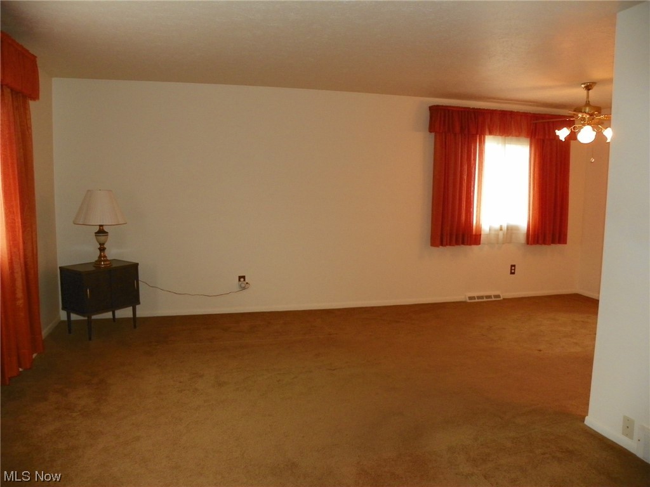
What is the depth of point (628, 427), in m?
2.639
